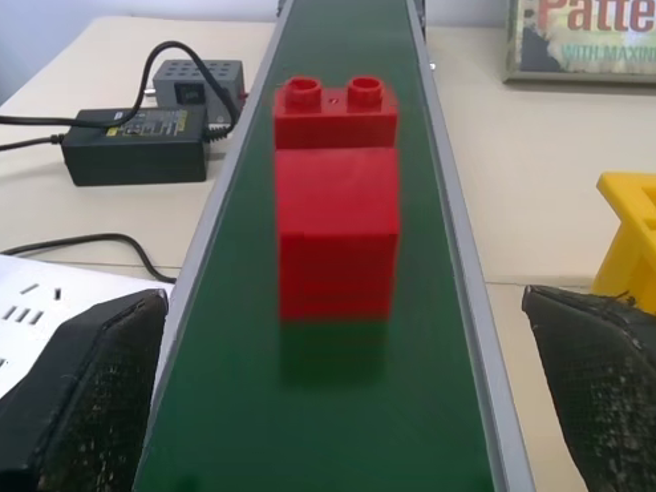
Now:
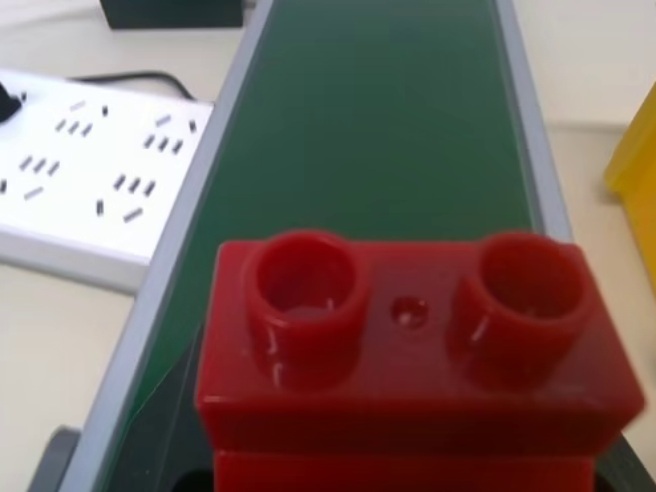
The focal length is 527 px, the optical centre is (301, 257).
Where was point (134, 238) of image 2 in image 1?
hidden
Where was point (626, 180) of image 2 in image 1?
hidden
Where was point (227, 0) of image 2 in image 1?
[190, 157]
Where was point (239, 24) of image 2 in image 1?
[204, 179]
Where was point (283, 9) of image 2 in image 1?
[233, 200]
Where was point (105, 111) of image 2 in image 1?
[58, 294]
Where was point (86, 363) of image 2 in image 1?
out of view
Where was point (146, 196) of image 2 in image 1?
hidden
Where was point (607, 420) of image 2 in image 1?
on the gripper
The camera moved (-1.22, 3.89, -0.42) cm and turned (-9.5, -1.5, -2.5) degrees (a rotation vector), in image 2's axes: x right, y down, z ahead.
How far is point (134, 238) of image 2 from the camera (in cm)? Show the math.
In image 1: hidden, so can't triangulate
Estimated depth ≈ 18.2 cm
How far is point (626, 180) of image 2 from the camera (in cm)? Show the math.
In image 1: hidden, so can't triangulate
Estimated depth ≈ 20.8 cm
